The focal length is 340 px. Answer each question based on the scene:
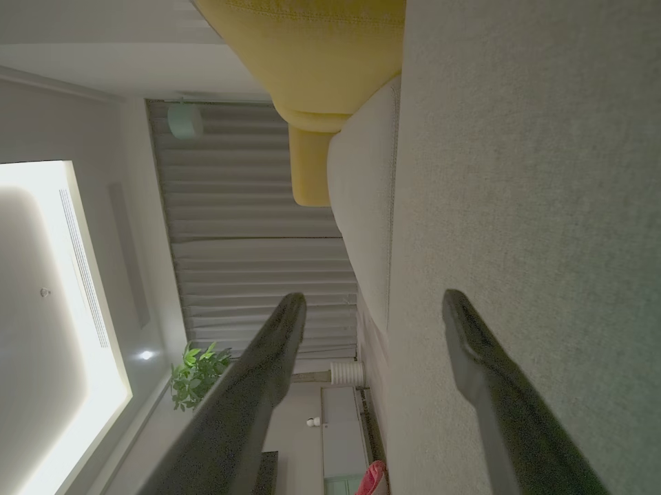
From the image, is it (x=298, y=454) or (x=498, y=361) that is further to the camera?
(x=298, y=454)

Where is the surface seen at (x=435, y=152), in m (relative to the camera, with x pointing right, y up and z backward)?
(0.081, 0.073, -0.259)

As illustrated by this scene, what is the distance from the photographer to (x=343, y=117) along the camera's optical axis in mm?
1714

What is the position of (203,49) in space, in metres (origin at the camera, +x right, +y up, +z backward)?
(-0.635, 1.000, -1.854)

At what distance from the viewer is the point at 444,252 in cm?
23.6

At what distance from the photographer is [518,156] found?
15.7cm

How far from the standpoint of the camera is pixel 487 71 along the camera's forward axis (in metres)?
0.183

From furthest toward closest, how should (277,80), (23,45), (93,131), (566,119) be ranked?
(93,131)
(23,45)
(277,80)
(566,119)

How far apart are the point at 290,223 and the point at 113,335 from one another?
2.040 m

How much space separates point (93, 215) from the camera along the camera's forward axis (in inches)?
129.83

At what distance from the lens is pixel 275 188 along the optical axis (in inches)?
157.19

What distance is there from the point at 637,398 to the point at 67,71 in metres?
3.195

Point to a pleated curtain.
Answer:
(252,240)

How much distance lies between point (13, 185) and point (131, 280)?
156.0 centimetres

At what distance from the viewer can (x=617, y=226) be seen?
0.106m

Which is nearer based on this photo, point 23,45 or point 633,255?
point 633,255

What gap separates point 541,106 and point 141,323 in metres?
4.369

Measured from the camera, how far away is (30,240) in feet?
8.266

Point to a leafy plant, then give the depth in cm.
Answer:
(197,375), 344.5 cm
